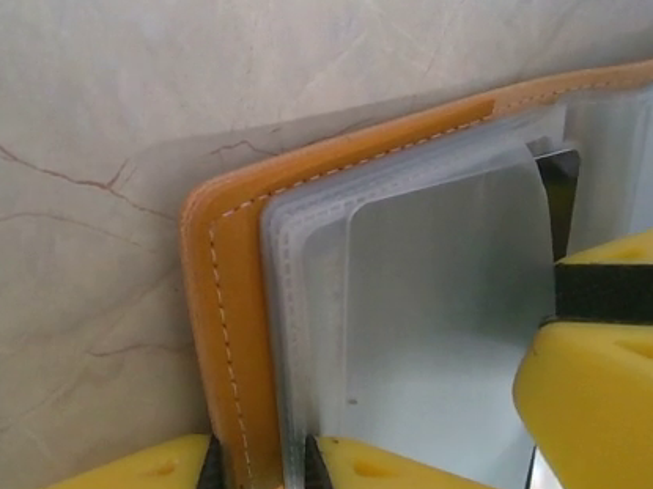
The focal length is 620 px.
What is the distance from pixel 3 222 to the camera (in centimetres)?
6.4

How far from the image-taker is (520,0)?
0.343ft

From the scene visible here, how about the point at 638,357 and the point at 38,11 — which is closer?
the point at 38,11

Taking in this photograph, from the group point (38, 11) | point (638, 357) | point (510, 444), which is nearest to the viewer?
point (38, 11)

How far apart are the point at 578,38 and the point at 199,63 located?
0.08 meters

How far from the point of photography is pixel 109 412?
0.08 meters

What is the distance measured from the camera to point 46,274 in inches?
2.72

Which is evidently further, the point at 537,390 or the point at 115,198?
the point at 537,390

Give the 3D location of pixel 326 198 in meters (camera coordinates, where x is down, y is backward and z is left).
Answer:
(-0.006, -0.081, 0.000)

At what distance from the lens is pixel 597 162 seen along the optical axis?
0.399ft

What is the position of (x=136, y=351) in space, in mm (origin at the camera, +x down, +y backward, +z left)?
(14, -80, 25)

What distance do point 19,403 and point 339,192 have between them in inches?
1.90

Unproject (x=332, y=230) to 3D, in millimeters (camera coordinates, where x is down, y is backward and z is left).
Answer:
(-2, -82, -1)

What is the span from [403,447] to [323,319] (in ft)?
0.11

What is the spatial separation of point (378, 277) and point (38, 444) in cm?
5.1

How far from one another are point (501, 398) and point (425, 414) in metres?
0.02

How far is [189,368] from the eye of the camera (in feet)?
0.28

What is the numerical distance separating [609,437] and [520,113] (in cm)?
5.6

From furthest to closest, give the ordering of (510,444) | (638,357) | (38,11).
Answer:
(510,444)
(638,357)
(38,11)

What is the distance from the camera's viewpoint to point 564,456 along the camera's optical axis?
0.292 ft

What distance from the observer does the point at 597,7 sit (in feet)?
0.39

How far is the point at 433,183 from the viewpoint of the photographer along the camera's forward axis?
0.09 meters

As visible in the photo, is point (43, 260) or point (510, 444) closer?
point (43, 260)
